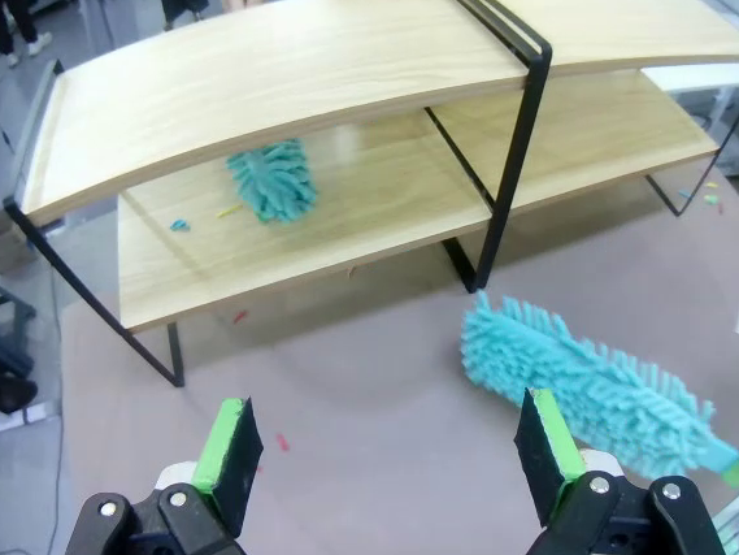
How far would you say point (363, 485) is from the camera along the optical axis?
19.54 inches

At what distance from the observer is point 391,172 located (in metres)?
0.525

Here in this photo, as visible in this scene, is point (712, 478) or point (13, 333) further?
point (13, 333)

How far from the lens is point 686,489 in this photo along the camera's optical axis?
0.080 metres

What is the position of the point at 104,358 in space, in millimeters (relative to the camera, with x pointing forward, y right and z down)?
(583, -371, 112)

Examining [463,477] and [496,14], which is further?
[463,477]

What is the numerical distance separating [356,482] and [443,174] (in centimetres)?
36.2

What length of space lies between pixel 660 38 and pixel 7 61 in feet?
14.727

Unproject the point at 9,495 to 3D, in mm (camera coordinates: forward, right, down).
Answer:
(1176, -1268, 762)

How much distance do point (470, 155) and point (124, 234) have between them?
41.4cm

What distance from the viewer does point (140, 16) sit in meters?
2.910

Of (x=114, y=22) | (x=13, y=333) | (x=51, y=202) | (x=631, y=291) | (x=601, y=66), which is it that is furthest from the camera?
(x=114, y=22)

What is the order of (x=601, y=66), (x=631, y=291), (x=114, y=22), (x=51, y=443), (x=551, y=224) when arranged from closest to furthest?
(x=601, y=66)
(x=631, y=291)
(x=551, y=224)
(x=51, y=443)
(x=114, y=22)

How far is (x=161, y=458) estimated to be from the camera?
1.684 ft

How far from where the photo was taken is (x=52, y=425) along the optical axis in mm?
1322

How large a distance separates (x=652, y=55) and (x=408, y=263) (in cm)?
40.9

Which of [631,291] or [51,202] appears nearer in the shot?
[51,202]

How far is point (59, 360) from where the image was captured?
1440mm

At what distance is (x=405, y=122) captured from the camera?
57.7 centimetres

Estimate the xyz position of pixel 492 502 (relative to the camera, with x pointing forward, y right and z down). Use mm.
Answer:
(479, 139, 254)

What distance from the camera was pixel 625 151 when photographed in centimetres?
53.3

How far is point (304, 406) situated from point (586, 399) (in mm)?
320

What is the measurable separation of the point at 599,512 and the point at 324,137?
0.543 meters
